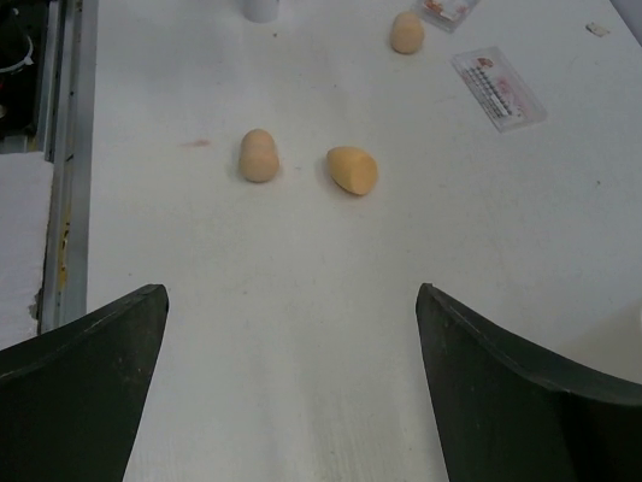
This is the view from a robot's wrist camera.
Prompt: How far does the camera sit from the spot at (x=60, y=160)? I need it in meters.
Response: 0.468

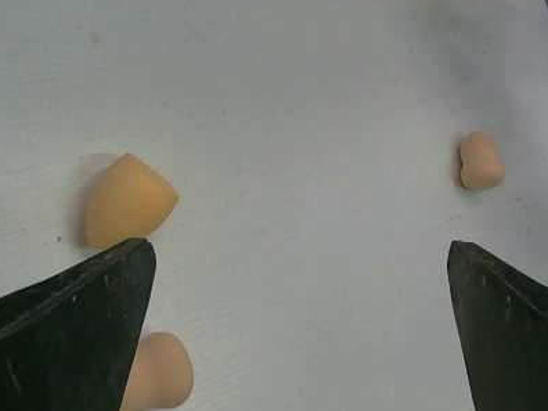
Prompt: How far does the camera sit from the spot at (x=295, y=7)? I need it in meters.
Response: 0.419

